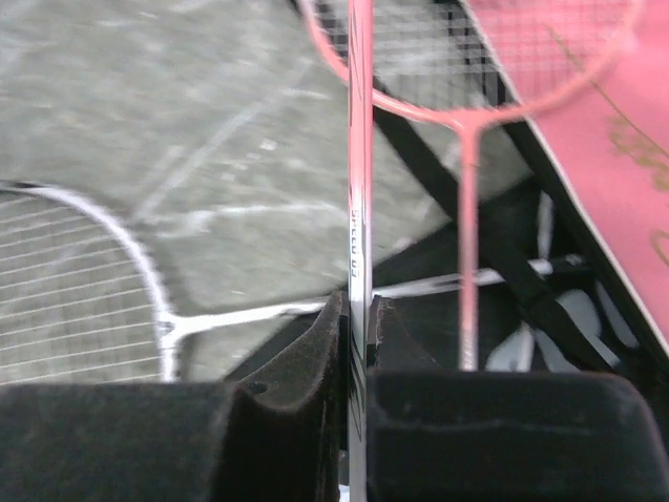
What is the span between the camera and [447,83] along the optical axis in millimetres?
277

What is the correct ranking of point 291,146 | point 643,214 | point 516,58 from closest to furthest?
point 643,214 → point 516,58 → point 291,146

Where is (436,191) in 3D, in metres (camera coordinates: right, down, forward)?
(0.062, -0.036, 0.271)

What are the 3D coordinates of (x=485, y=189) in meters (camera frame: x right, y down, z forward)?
(0.093, -0.038, 0.272)

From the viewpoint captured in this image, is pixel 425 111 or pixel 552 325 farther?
pixel 425 111

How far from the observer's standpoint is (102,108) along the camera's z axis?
0.955ft

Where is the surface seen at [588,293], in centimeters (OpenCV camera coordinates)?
(15.3, 2.6, 25.8)

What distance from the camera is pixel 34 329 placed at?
11.35 inches

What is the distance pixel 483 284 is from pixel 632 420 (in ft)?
0.81

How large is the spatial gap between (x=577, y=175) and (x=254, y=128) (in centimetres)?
18.9

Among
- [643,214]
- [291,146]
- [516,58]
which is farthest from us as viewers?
[291,146]

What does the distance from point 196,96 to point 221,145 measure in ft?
0.11

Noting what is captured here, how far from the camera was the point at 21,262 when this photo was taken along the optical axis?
291mm

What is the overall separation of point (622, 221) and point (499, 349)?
0.10 meters

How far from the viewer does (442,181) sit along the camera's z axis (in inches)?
10.69

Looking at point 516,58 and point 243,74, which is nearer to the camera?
point 516,58

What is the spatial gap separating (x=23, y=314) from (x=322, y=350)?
0.871ft

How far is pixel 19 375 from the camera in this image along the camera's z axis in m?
0.29

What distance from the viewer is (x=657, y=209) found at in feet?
0.73

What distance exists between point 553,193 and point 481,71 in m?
0.09

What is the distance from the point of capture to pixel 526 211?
262 mm

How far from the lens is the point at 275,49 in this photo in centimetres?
28.5
